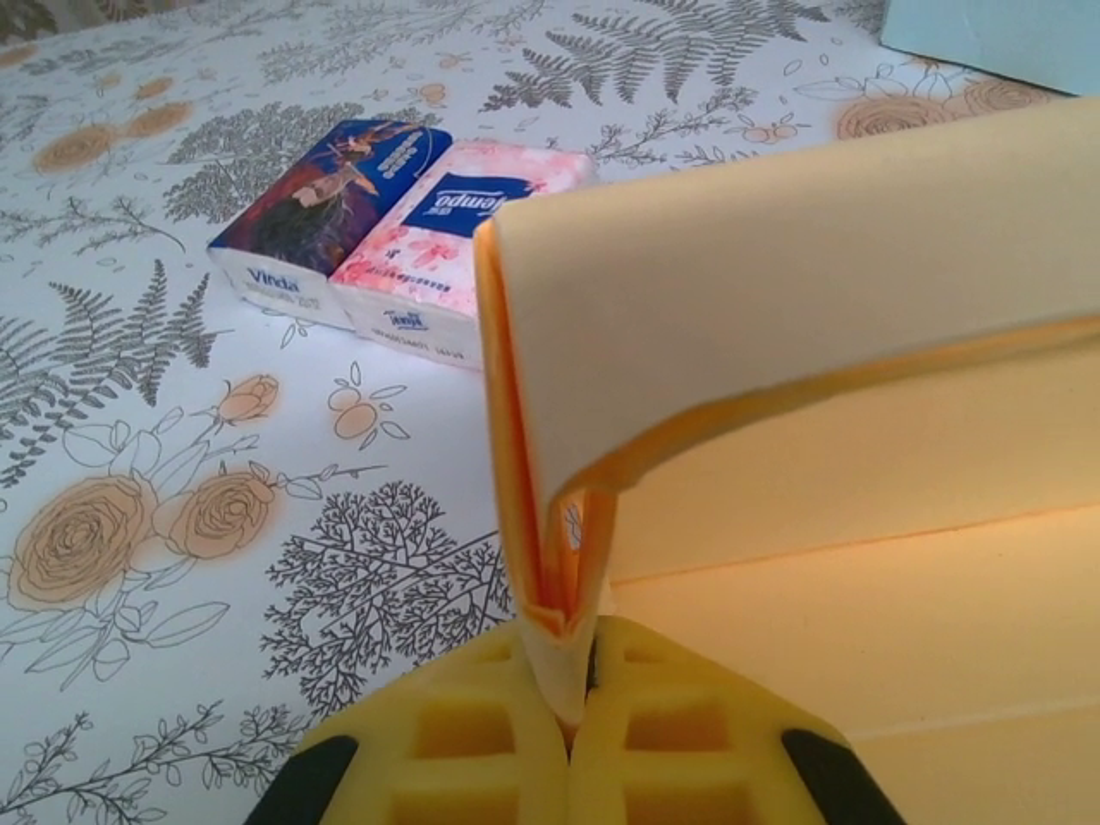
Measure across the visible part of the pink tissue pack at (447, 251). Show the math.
Real size ~ 7.4 cm
Endpoints: (391, 346), (510, 146)
Size in the image = sqrt((510 - 391)**2 + (346 - 146)**2) = 233 px
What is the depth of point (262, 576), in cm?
16.7
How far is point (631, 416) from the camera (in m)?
0.06
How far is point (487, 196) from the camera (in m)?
0.20
